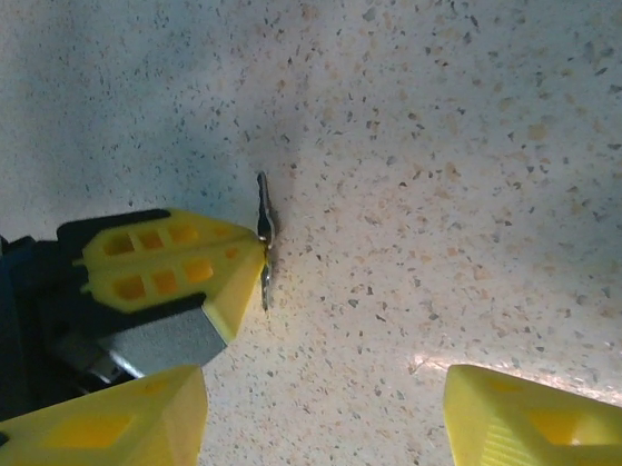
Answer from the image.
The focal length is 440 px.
Looking at point (225, 396) and point (154, 280), the one further back is point (225, 396).
Of point (321, 175) and point (353, 20), the lower depth value goes to point (353, 20).
The distance between the camera and point (197, 23) comes out to 0.181 m.
distance from point (338, 465) to point (197, 23) is roughly 0.197 m
The photo places point (338, 465) at a depth of 0.187 m.
The vector from point (321, 175) to point (154, 280) has a length of 0.068 m.
The distance between the camera and point (282, 440) comes out to 0.213 m.
The direct distance between point (282, 440) and point (353, 20) works out to 0.187 m.
